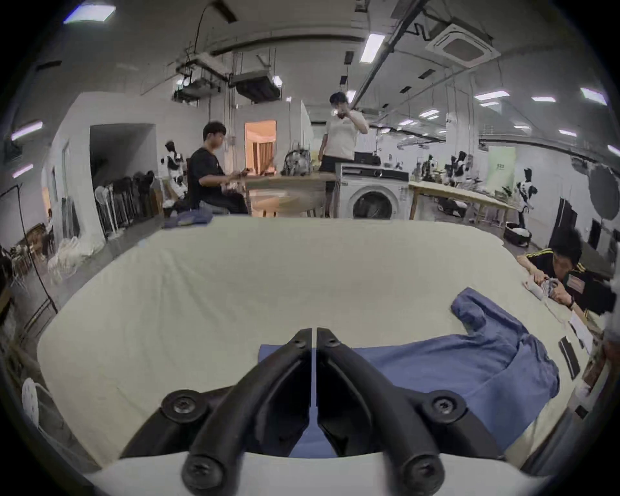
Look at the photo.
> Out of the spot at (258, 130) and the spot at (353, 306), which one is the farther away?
The spot at (258, 130).
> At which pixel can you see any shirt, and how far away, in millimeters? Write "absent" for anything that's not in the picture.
(453, 366), 234 millimeters
